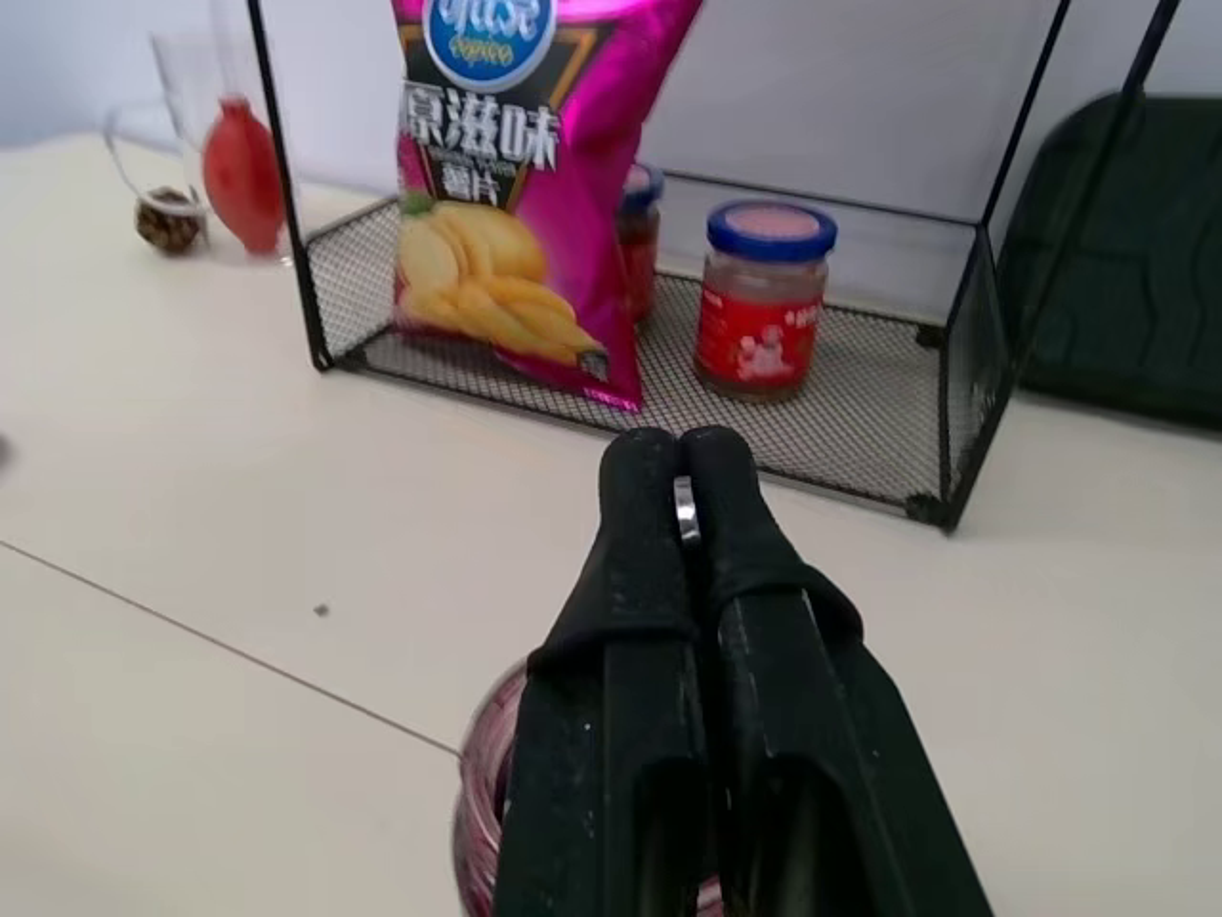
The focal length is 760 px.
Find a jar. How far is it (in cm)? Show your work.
Location: (766, 266)
Edge pixels: (741, 398), (777, 202)
Apparent size = √((777 − 741)² + (398 − 202)²) = 199 px
True size ≈ 9.6 cm
Distance = focal length × true size ÷ apparent size = 760 × 9.6 ÷ 199 = 36.7 cm
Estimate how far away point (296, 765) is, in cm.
20.6
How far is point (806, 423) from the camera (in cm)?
36.6
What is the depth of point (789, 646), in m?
0.06
